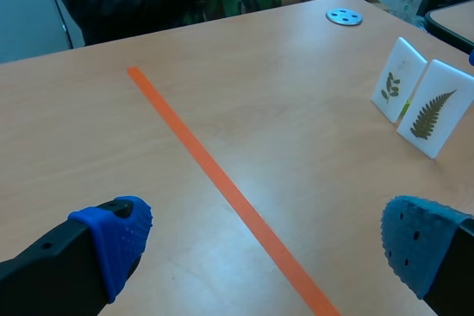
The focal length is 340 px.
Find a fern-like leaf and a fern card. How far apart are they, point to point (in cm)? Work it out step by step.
Fern-like leaf: pixel (423, 126), depth ≈ 43.6 cm
Fern card: pixel (446, 91), depth ≈ 39.8 cm
Gap across the image ≈ 3.4 cm
Depth gap = 43.6 − 39.8 = 3.8 cm
Distance = √(gap across the image² + depth gap²) = √(3.4² + 3.8²) = 5.1 cm
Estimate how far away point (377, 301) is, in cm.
30.9
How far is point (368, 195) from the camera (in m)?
0.384
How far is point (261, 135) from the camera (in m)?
0.432
